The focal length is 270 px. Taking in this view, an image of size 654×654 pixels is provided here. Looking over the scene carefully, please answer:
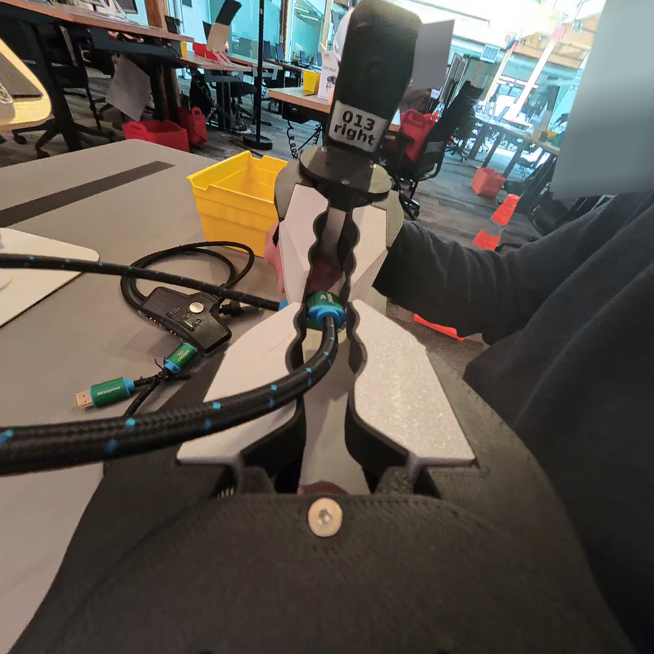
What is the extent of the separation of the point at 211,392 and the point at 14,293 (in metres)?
0.41

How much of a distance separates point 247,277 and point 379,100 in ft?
0.98

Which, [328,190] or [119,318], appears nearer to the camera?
[328,190]

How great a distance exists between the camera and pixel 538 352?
0.25 m

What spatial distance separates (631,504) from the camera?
0.15m

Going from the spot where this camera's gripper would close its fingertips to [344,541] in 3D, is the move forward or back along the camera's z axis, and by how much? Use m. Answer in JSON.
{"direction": "back", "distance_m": 0.097}

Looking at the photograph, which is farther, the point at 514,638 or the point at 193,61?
the point at 193,61

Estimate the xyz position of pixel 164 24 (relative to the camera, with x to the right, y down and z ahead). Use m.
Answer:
(-1.917, -3.560, 3.227)

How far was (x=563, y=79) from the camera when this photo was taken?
15.056 ft

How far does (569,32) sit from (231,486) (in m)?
7.96

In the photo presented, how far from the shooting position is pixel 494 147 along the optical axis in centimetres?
444.7

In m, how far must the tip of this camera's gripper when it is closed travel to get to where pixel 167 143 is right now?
3.00

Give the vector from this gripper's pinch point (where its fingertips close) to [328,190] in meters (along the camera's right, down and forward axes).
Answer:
(0.001, -0.089, 0.058)

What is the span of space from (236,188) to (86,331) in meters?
0.37

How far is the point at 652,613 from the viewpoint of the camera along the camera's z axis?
0.428 ft

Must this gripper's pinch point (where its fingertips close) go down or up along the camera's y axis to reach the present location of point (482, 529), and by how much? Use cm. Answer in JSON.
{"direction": "down", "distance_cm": 4.5}

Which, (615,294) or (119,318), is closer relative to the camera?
(615,294)

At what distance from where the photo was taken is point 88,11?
1819mm

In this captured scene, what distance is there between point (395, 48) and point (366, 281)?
5.17 inches

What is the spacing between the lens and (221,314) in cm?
35.9

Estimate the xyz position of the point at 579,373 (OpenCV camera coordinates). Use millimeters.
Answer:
(181, 33, 197)

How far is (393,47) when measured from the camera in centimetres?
15.4

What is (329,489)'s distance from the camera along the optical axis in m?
0.24

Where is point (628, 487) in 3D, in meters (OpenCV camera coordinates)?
(0.168, 0.089, 0.152)

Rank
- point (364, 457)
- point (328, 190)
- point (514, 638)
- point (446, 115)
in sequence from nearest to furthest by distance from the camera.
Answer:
point (514, 638)
point (364, 457)
point (328, 190)
point (446, 115)

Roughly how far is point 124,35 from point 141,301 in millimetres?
2674

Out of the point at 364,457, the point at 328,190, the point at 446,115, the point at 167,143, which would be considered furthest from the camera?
the point at 167,143
